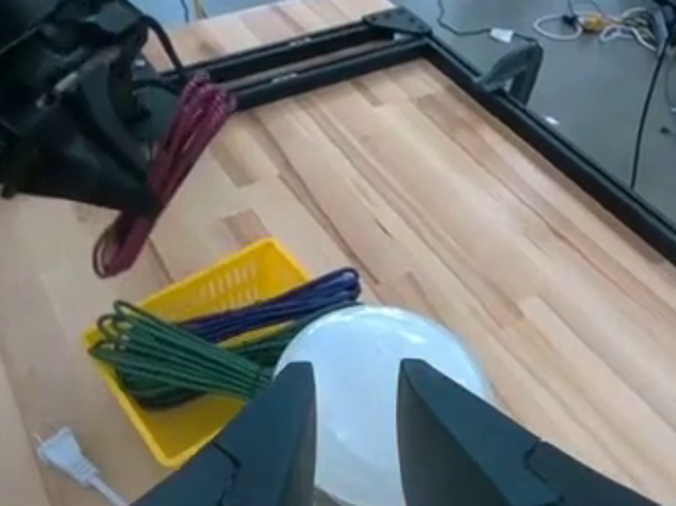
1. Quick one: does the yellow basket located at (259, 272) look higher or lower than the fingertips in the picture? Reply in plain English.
In the picture, the yellow basket located at (259, 272) appears higher than the fingertips.
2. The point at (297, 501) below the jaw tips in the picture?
Yes.
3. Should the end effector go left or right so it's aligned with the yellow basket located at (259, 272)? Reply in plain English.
Confirmed: left.
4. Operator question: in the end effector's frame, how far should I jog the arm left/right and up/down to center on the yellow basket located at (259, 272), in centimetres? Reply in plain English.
The in-plane displacement from the gripper axis to the yellow basket located at (259, 272) amounts to 4.4 cm left and 11.1 cm down.
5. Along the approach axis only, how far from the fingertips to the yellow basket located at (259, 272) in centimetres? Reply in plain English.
The yellow basket located at (259, 272) is 35.6 cm ahead.
